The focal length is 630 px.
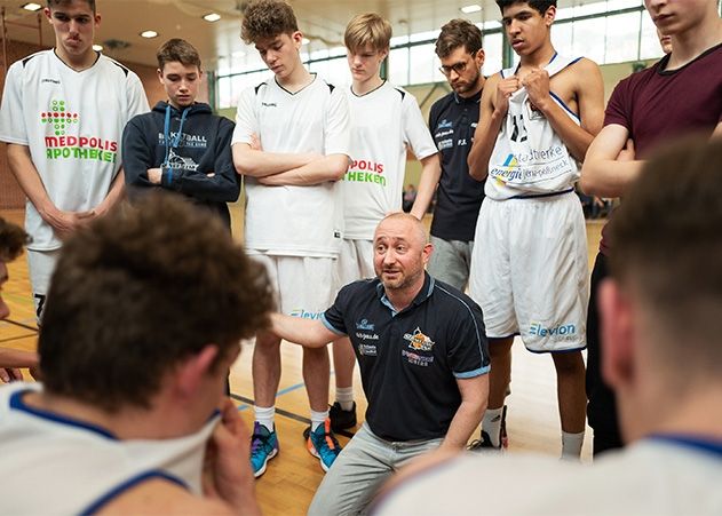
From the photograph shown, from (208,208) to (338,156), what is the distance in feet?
2.23

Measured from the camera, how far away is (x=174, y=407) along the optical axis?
914 millimetres

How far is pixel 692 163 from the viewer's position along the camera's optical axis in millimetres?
666

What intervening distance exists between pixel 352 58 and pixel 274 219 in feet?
3.45

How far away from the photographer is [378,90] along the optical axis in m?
3.52

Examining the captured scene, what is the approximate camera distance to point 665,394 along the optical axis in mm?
665

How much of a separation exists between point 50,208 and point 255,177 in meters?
0.98

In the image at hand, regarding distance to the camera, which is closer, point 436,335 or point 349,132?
point 436,335

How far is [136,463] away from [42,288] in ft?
8.53

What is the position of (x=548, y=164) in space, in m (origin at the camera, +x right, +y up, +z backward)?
(0.82, 0.41, -2.75)

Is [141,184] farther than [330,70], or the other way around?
[330,70]

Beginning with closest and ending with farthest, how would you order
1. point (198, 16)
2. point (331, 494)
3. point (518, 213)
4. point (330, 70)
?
point (331, 494), point (518, 213), point (198, 16), point (330, 70)

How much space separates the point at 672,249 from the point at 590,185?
64.8 inches

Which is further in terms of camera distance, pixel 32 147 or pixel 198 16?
pixel 198 16

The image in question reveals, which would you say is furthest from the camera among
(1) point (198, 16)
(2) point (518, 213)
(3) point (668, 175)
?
(1) point (198, 16)

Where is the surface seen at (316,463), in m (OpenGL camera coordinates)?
(-0.22, -1.01, -3.07)

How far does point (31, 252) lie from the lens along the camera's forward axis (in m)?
3.09

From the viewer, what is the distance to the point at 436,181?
11.7ft

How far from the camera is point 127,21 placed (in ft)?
49.4

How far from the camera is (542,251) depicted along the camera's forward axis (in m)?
2.77

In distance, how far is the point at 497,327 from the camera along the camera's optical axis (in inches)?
116

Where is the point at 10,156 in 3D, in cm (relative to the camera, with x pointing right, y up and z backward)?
(-173, 50, -311)

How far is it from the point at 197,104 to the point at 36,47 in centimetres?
1269
